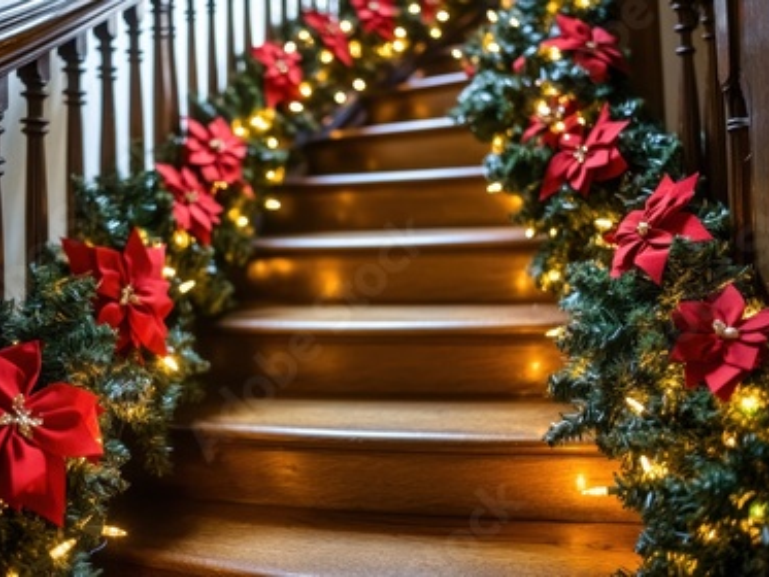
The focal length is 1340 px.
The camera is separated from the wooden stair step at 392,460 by 211 cm.
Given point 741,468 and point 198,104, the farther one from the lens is point 198,104.
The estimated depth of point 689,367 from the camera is 180 cm.
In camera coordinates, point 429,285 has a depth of 257 cm.
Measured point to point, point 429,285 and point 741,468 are 97 cm apart.
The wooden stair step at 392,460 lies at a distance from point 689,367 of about 52 cm.
